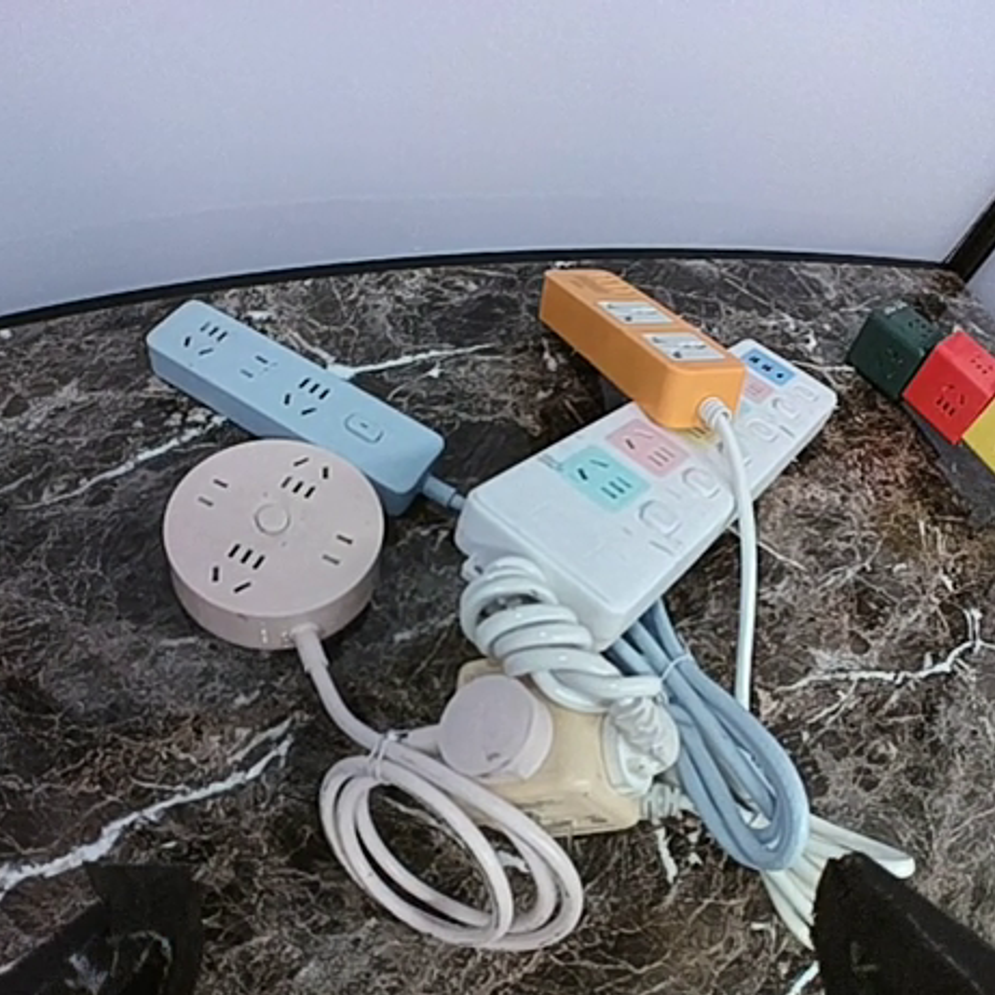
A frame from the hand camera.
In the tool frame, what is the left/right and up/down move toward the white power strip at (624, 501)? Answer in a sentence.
Move 2.0 inches to the right and 1.2 inches down.
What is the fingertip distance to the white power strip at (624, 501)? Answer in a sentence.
I'd put it at 9.2 inches.
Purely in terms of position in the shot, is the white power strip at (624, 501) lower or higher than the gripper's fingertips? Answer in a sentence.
The white power strip at (624, 501) is higher in the shot.
